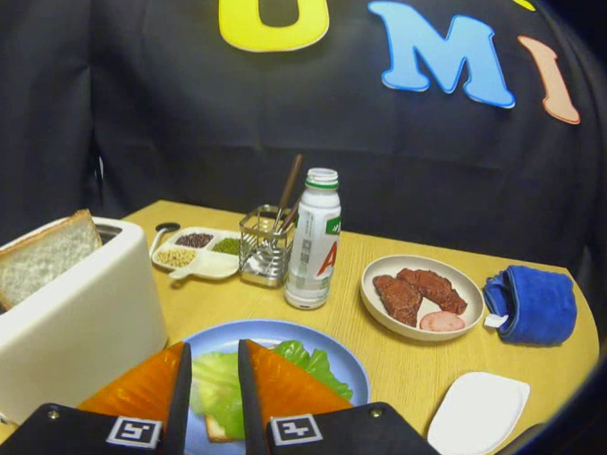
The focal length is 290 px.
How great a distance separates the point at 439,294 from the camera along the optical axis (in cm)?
42.2

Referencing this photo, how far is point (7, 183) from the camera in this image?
0.49m

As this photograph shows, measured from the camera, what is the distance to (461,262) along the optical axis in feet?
1.82

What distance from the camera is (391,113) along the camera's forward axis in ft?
1.95

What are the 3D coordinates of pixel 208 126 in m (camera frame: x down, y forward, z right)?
(-0.298, 0.676, -0.227)

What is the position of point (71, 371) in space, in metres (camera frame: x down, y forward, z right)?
(0.120, 0.132, -0.150)

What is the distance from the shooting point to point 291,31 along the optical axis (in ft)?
1.80

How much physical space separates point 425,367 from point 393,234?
43.9 cm

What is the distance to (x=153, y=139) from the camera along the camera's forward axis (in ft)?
2.36

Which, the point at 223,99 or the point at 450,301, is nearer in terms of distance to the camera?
the point at 450,301

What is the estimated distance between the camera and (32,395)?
0.299ft

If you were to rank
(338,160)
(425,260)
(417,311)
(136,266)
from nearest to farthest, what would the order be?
(136,266)
(417,311)
(425,260)
(338,160)

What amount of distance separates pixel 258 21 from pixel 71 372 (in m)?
0.82

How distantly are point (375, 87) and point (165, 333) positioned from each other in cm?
66.2

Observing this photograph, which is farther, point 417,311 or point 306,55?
point 306,55

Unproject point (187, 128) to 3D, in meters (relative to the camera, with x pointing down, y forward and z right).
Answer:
(-0.305, 0.687, -0.291)

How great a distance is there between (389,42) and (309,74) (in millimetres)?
225

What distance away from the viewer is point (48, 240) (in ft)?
0.53

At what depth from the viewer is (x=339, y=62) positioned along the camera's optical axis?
567 mm

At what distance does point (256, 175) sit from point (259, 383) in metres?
0.66

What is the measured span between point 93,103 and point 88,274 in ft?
2.99

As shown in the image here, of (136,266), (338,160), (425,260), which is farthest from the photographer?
(338,160)

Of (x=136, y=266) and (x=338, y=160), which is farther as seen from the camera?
(x=338, y=160)
